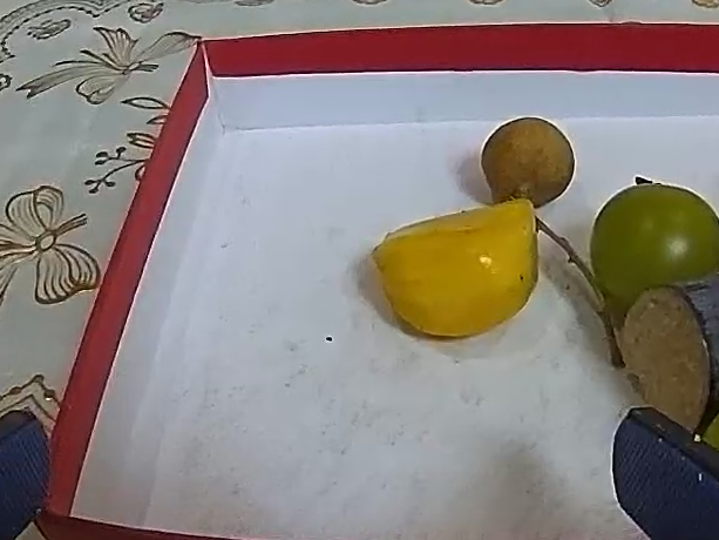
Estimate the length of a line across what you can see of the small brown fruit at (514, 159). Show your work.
True size: about 2.8 cm
Edges: (481, 155), (574, 167)
Size in the image = sqrt((574 - 481)^2 + (167 - 155)^2) = 94 px
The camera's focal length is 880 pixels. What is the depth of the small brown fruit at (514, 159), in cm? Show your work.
Depth = focal length * true size / size in the image = 880 * 2.8 / 94 = 26.2 cm
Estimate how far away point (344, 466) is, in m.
0.194
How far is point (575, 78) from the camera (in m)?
0.294
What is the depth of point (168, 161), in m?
0.251
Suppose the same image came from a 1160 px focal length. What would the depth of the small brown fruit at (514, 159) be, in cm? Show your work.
Depth = focal length * true size / size in the image = 1160 * 2.8 / 94 = 34.6 cm
